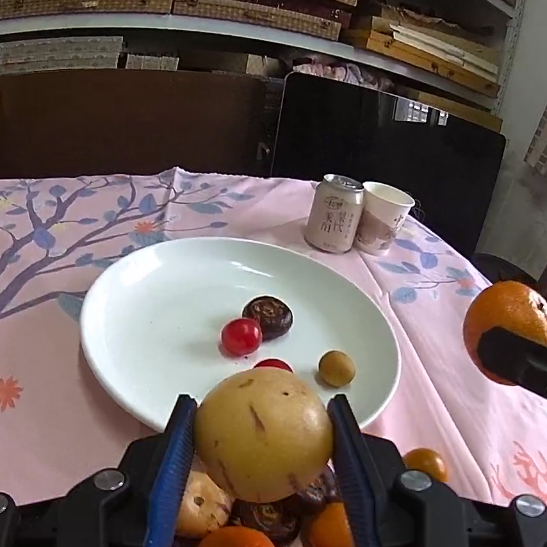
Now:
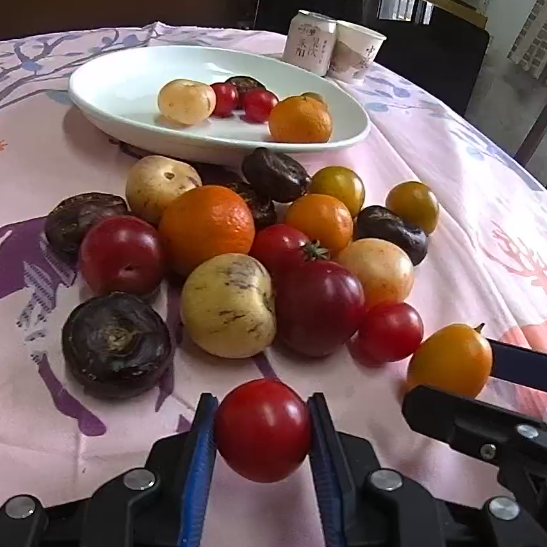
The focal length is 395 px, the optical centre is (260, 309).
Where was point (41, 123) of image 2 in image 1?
[55, 357]
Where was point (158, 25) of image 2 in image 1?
[177, 174]
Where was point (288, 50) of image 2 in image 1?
[313, 222]
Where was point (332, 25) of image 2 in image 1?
[359, 196]
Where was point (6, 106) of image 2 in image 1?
[17, 312]
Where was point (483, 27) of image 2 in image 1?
[499, 131]
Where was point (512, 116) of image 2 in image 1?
[529, 221]
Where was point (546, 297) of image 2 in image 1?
out of view
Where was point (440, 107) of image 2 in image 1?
[469, 276]
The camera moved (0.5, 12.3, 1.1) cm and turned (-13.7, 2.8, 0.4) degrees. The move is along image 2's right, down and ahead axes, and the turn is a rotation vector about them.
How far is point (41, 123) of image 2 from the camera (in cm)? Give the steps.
Same point in image 1: (55, 357)
Lens distortion: too large to triangulate
Depth by eye ≈ 26.1 cm
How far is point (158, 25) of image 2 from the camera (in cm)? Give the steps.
Same point in image 1: (177, 174)
Lens distortion: too large to triangulate
Depth by eye ≈ 51.9 cm
